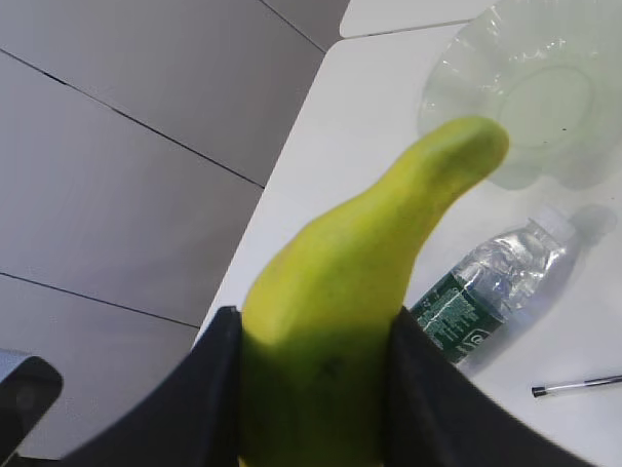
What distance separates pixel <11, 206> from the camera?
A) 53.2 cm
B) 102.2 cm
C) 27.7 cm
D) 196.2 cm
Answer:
B
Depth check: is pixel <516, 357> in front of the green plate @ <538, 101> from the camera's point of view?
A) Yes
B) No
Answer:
A
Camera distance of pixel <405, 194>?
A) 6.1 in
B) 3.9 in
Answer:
B
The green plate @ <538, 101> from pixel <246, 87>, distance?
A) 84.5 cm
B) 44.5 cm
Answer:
A
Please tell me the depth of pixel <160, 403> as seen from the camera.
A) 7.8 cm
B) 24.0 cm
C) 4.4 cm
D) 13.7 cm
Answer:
A
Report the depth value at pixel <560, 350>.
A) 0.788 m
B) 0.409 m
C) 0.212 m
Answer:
B
